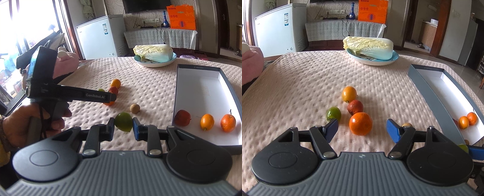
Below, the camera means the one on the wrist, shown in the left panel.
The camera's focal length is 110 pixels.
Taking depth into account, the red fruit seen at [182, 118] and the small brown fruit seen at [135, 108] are 11.2 cm apart.
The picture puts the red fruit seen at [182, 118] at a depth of 19.0 cm.
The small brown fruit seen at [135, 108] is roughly 2.4 cm across.
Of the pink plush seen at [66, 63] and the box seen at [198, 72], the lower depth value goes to the box.
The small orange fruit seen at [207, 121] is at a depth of 16.2 cm.
